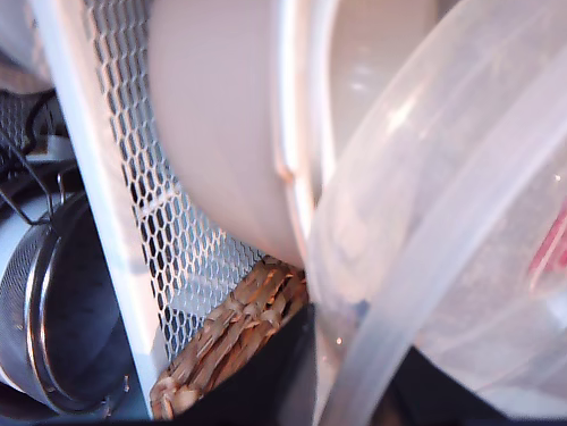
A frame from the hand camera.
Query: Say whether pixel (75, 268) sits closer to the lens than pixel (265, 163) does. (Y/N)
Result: N
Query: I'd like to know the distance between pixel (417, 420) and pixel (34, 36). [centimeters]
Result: Just about 30.9 centimeters.
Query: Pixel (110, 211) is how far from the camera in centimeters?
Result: Roughly 28.2 centimeters from the viewpoint.
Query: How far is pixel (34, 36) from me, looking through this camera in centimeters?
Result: It's 30.5 centimeters away.
